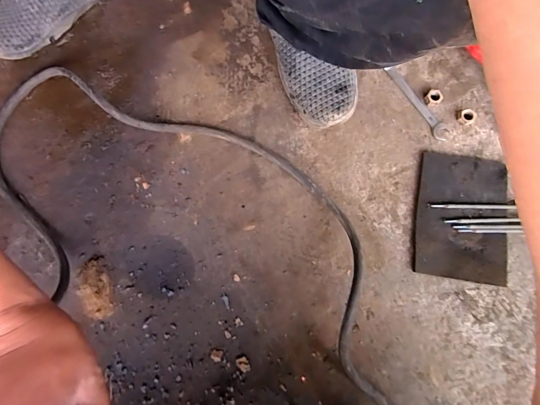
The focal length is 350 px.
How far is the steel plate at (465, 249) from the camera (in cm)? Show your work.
Endpoints: (458, 154), (458, 280)
Physical size ≈ 17.5 cm
Size in the image = 280 - 154 = 126 px
Depth = focal length * physical size / size in the image = 350 * 17.5 / 126 = 48.6 cm
